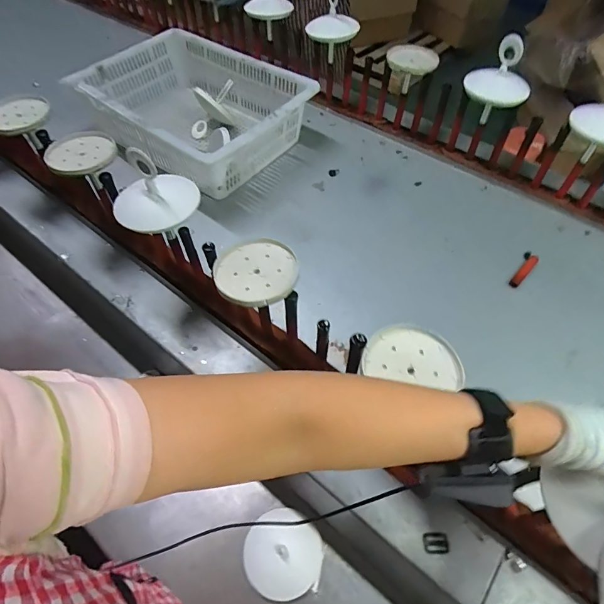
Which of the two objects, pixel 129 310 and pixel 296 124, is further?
pixel 296 124

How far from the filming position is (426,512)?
53.0 cm

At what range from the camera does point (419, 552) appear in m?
0.506

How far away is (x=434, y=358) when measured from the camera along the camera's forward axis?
45.6cm

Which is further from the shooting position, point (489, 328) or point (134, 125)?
point (134, 125)

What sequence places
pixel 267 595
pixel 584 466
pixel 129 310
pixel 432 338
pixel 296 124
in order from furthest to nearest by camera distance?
1. pixel 296 124
2. pixel 129 310
3. pixel 267 595
4. pixel 432 338
5. pixel 584 466

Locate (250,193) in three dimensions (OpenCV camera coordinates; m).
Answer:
(-0.115, -0.242, 0.885)

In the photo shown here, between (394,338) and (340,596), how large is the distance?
1.496 ft

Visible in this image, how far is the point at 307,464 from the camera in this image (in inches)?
11.49

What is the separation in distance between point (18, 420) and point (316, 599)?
2.069 feet

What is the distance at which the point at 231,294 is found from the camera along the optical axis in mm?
503

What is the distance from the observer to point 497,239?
2.596 ft

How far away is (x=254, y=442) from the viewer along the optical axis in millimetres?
265

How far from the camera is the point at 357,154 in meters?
0.967

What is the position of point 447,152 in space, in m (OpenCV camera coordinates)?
(0.344, -0.353, 0.943)

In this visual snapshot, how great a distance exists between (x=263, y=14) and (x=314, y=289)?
71.4cm

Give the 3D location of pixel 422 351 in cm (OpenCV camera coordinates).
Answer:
(13.9, 5.7, 46.1)

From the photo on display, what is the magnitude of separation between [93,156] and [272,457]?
60.9cm

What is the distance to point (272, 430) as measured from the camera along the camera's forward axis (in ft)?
0.882

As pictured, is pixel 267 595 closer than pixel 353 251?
Yes

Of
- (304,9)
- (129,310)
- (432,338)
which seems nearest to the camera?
(432,338)

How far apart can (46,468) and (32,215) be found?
2.666 feet

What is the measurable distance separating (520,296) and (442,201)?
26.1 centimetres
